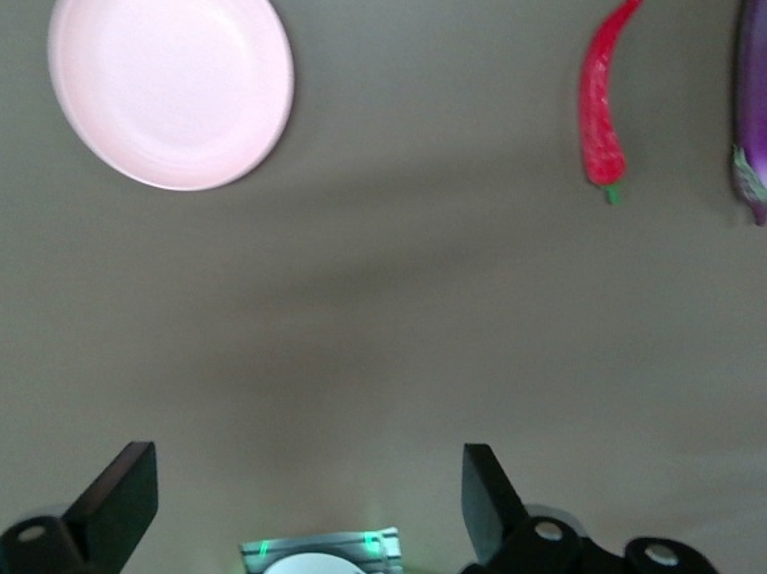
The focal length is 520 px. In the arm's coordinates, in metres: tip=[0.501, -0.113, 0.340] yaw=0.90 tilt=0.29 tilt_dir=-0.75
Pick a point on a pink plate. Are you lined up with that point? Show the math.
Pink plate: pixel (171, 56)
Going straight down, the gripper lands at: (339, 189)
Gap right in the picture ≈ -0.141 m
Gap up in the picture ≈ 0.119 m
Picture right, in the arm's axes = (cos(yaw), sin(yaw)) = (cos(0.90), sin(0.90)) = (0.622, 0.783)
Picture up, in the arm's axes = (-sin(yaw), cos(yaw)) = (-0.783, 0.622)
Move = gap right · picture right + gap up · picture up = -0.141 · (0.622, 0.783) + 0.119 · (-0.783, 0.622) = (-0.181, -0.036) m
Goal = tip + move = (0.501, -0.113) + (-0.181, -0.036) = (0.320, -0.149) m
Distance to move = √((-0.181)² + (-0.036)²) = 0.185 m
Lined up (within 0.02 m)? 0.185 ≥ 0.02, so no
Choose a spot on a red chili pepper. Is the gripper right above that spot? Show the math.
Red chili pepper: pixel (604, 163)
Going straight down, the gripper lands at: (339, 189)
Gap right in the picture ≈ 0.236 m
Gap up in the picture ≈ 0.024 m
Picture right, in the arm's axes = (cos(yaw), sin(yaw)) = (cos(0.90), sin(0.90)) = (0.622, 0.783)
Picture up, in the arm's axes = (-sin(yaw), cos(yaw)) = (-0.783, 0.622)
Move = gap right · picture right + gap up · picture up = 0.236 · (0.622, 0.783) + 0.024 · (-0.783, 0.622) = (0.128, 0.200) m
Goal = tip + move = (0.501, -0.113) + (0.128, 0.200) = (0.629, 0.087) m
Distance to move = √(0.128² + 0.200²) = 0.237 m
Lined up (within 0.02 m)? 0.237 ≥ 0.02, so no
